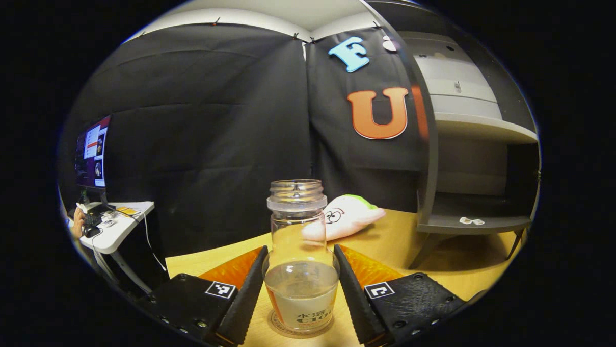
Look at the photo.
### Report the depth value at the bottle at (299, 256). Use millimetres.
about 99 millimetres

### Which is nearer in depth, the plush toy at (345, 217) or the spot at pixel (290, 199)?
the spot at pixel (290, 199)

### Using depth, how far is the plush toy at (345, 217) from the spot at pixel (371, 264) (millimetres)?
about 293 millimetres

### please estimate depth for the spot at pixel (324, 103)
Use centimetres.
about 78.7 centimetres

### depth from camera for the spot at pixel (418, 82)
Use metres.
about 0.177 metres

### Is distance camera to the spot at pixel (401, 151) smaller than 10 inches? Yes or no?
no

